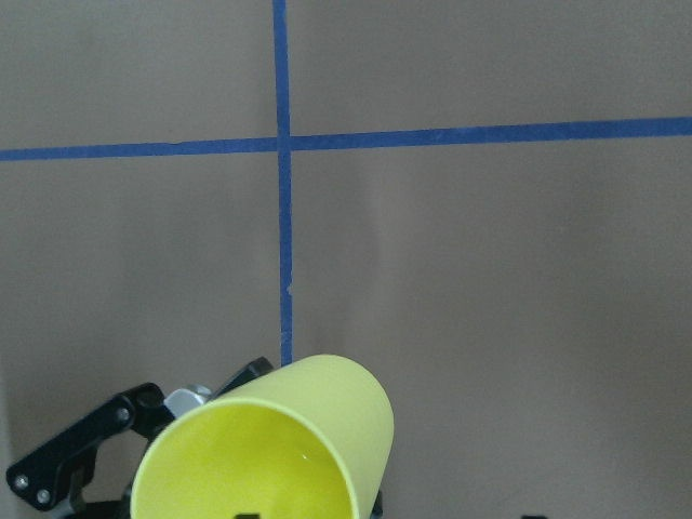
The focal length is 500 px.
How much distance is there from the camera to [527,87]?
29.1 cm

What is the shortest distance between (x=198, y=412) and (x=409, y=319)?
0.648 feet

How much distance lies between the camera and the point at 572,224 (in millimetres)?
292

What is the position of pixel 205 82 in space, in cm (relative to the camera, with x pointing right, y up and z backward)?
(-10.4, 13.0, -37.0)

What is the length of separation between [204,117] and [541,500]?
1.155 feet

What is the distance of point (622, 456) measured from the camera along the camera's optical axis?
0.974 ft

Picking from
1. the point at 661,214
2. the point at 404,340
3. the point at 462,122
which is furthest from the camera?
the point at 404,340

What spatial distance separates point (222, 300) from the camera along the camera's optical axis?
389 millimetres

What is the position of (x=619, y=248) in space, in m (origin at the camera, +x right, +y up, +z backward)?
(0.156, 0.005, -0.284)

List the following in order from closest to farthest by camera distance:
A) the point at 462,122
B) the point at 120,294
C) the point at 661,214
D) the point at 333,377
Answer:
the point at 333,377 → the point at 661,214 → the point at 462,122 → the point at 120,294

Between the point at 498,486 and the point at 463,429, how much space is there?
4.2 cm

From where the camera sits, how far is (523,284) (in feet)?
1.003

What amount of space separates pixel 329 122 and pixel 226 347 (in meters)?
0.190

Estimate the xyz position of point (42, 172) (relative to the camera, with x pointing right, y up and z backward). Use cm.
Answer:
(-27.0, 7.6, -44.3)

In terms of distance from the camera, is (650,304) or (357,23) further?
(357,23)

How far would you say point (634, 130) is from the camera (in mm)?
274

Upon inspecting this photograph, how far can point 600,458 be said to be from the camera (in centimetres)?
30.1

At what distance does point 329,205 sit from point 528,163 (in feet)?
0.431

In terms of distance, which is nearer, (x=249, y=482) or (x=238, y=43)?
(x=249, y=482)

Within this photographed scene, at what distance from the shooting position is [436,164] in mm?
316

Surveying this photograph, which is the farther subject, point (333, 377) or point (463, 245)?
point (463, 245)

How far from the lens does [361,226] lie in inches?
13.37

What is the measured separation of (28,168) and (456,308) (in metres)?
0.397
